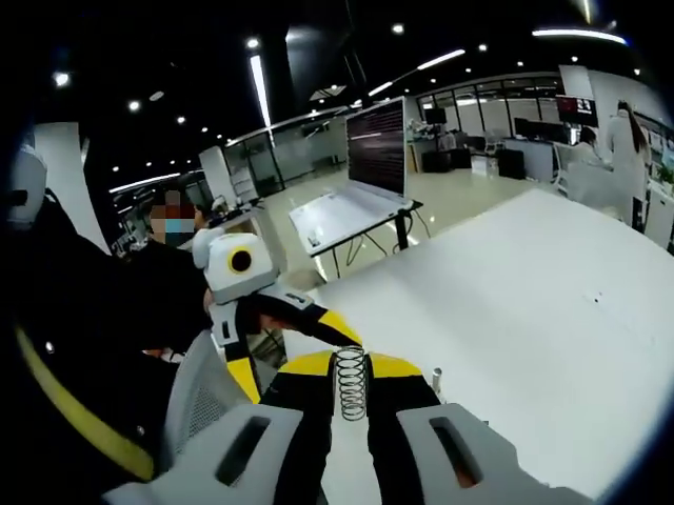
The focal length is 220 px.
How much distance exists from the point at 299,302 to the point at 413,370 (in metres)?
0.16

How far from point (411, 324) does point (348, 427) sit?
216 millimetres

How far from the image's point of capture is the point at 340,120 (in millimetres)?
4961

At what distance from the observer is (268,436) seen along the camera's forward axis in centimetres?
4.4

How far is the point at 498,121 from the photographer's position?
372.1 cm

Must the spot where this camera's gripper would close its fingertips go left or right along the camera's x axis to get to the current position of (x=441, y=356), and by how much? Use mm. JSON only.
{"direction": "right", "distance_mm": 150}

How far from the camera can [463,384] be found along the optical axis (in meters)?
0.25

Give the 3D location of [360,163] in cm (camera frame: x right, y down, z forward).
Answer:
(4.6, -28.8, 64.2)

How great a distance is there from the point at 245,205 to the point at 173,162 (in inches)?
165.55

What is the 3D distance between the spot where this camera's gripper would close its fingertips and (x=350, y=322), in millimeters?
320

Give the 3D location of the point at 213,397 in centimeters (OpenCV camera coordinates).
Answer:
(-17.2, 18.2, 21.0)

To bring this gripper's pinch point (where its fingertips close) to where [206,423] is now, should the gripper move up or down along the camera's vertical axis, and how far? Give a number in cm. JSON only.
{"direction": "down", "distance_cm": 13.8}

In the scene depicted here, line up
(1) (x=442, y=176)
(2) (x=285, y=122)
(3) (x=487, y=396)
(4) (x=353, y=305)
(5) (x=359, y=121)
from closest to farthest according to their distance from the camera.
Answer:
(3) (x=487, y=396)
(4) (x=353, y=305)
(5) (x=359, y=121)
(1) (x=442, y=176)
(2) (x=285, y=122)

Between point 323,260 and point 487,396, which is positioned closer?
point 487,396

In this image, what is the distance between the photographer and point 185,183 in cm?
432.6

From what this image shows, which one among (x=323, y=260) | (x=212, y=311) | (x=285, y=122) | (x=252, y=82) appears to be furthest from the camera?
(x=285, y=122)

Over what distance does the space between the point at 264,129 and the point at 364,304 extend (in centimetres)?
582.1

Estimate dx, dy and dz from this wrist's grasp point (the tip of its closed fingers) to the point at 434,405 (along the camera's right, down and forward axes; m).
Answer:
(0.026, -0.011, -0.066)

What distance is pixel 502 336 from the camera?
0.958ft

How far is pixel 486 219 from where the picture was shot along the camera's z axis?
0.64 metres

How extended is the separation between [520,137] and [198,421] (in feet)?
16.99

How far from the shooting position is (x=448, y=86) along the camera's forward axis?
4.13 m

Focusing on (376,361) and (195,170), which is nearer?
(376,361)

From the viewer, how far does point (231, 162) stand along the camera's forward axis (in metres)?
4.93

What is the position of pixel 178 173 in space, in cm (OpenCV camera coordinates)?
(-428.8, -216.7, 423.7)

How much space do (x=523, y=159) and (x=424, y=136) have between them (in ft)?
7.60

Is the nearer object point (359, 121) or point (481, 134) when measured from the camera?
point (359, 121)
